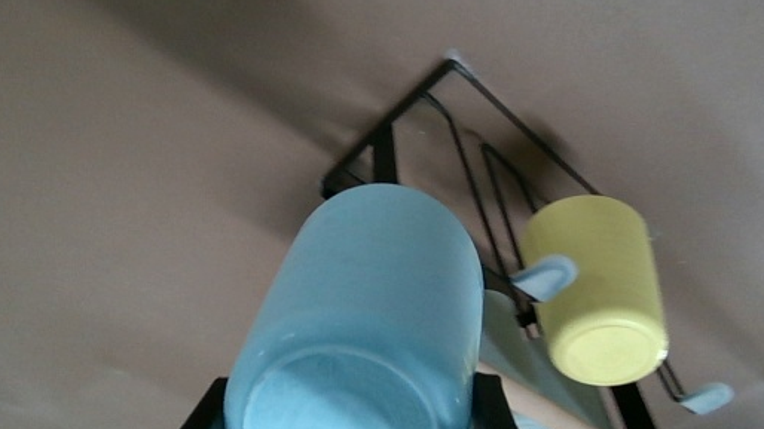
Someone meant to say 'the left one' of the yellow cup at (605, 331) and the blue cup at (348, 400), as the camera sees them, but said 'the right one' by mistake. Which did they intend, the yellow cup at (605, 331) or the blue cup at (348, 400)?
(A) the blue cup
(B) the yellow cup

A

If the blue cup at (348, 400) were slid straight toward the yellow cup at (605, 331), would it move right or left across the image?
(A) left
(B) right

B

